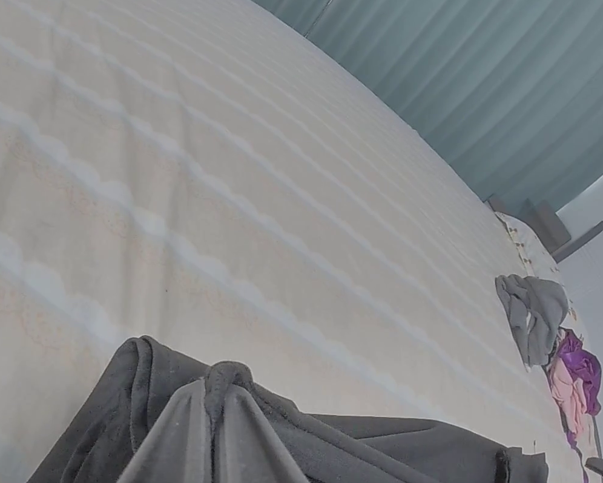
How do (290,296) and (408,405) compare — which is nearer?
(290,296)

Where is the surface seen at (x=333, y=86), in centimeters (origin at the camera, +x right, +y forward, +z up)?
(9.4, 76.5, 38.9)

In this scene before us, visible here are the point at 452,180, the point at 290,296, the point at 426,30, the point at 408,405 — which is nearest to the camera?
the point at 290,296

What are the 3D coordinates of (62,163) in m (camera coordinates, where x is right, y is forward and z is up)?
(-0.151, 0.159, 0.051)

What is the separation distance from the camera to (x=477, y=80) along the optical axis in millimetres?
1374

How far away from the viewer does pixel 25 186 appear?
0.134 m

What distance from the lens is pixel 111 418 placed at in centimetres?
10.2

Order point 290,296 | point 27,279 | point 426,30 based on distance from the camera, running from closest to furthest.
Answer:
point 27,279
point 290,296
point 426,30

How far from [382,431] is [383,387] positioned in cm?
4.8

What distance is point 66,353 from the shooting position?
11.4cm

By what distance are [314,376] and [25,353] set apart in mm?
176

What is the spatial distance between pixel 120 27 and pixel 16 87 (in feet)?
0.705

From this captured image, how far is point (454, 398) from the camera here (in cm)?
32.2

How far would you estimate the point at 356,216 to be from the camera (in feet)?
1.275

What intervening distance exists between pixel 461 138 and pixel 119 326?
179.0 centimetres

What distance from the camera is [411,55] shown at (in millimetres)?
1348

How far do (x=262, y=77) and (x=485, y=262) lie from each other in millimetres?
656

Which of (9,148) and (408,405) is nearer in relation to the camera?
(9,148)

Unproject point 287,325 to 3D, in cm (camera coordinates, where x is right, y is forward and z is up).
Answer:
(-0.9, 22.0, -5.9)

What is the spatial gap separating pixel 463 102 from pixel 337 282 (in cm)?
156.9

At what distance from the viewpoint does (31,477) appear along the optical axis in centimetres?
7.4

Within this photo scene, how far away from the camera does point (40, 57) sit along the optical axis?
0.627ft

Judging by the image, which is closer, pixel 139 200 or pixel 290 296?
pixel 139 200
